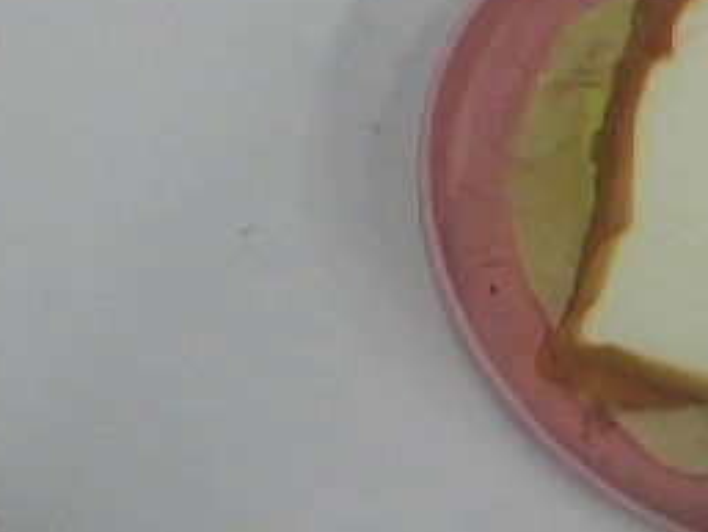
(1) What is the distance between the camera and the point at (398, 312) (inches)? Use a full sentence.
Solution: The point at (398, 312) lies at roughly 16.4 in from the camera.
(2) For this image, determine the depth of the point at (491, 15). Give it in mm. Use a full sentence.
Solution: The camera sees the point at (491, 15) at a depth of 428 mm.
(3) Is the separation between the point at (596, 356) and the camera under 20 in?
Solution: Yes
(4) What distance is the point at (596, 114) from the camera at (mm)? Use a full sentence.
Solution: In this image, the depth of the point at (596, 114) is roughly 416 mm.
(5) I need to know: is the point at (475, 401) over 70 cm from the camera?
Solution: No
